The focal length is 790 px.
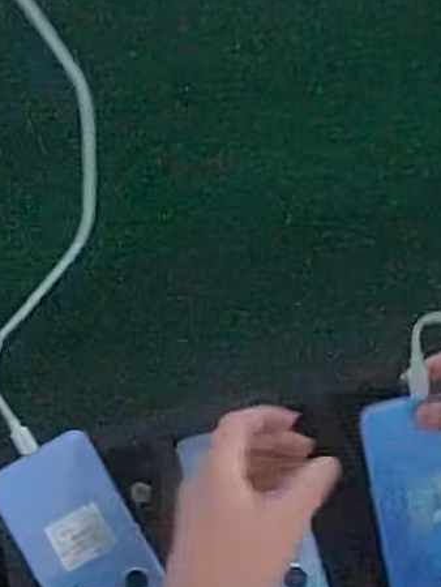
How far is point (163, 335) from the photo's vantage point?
56.5 cm

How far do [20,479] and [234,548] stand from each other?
17.3 cm

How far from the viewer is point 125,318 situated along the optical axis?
21.91 inches

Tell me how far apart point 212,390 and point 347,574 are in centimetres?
16.0

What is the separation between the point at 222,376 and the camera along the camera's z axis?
57.1 cm

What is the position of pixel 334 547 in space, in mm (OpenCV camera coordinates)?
(80, 178, 548)

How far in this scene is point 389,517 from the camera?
513mm

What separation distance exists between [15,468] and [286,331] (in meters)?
0.214

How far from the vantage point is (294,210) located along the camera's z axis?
21.99 inches

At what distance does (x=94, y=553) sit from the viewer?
20.65 inches

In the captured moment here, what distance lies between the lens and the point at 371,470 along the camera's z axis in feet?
1.643

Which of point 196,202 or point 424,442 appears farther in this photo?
point 196,202

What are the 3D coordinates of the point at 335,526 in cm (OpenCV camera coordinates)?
(8.1, 16.4, 55.1)

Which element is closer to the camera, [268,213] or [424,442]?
[424,442]

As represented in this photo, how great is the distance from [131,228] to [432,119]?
20.3 centimetres

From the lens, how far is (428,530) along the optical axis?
0.515 metres

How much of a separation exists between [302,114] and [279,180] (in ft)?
0.145

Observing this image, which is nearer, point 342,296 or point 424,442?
point 424,442

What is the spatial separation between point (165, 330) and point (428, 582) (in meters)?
0.247

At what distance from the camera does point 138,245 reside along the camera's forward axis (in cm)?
54.8

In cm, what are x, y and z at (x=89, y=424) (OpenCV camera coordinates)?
(-9.4, 9.3, 55.3)
